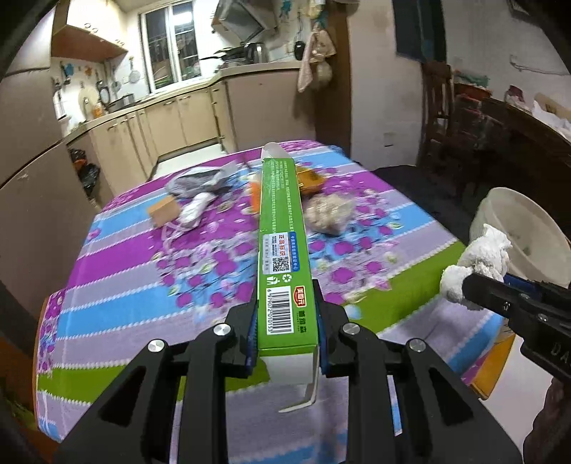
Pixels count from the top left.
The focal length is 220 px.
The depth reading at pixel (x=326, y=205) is 26 centimetres.
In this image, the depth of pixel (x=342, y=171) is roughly 39 centimetres.
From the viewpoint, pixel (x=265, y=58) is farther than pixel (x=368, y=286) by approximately 93 centimetres.
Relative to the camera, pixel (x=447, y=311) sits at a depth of 17 centimetres.
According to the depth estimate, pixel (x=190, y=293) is 21 centimetres from the camera.
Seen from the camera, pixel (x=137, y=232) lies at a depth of 31 centimetres.
